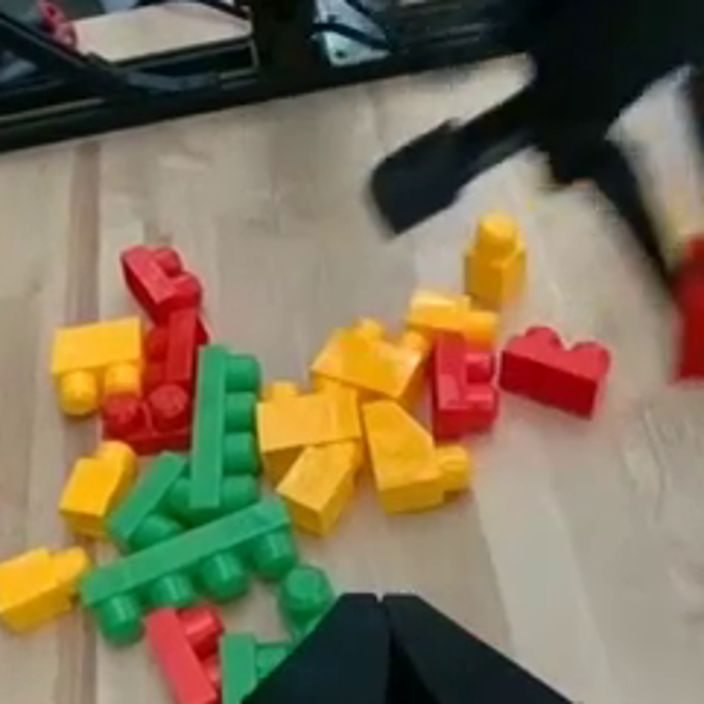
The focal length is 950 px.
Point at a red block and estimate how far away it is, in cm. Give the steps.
Pixel: (547, 372)
Edges: (503, 351), (600, 383)
Span in the image = √((600 - 503)² + (383 - 351)²) = 102 px
Real span ≈ 6.2 cm
Depth = focal length · real span / span in the image = 950 · 6.2 / 102 = 57.7 cm
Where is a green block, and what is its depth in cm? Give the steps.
Pixel: (138, 527)
Edges: (142, 546), (149, 464)
Span in the image = √((149 - 142)² + (546 - 464)²) = 82 px
Real span ≈ 5.2 cm
Depth = focal length · real span / span in the image = 950 · 5.2 / 82 = 60.2 cm
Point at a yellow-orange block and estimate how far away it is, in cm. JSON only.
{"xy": [36, 576], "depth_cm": 54.9}
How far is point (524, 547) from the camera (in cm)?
55.1
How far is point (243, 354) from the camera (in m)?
0.63
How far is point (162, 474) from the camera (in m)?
0.57
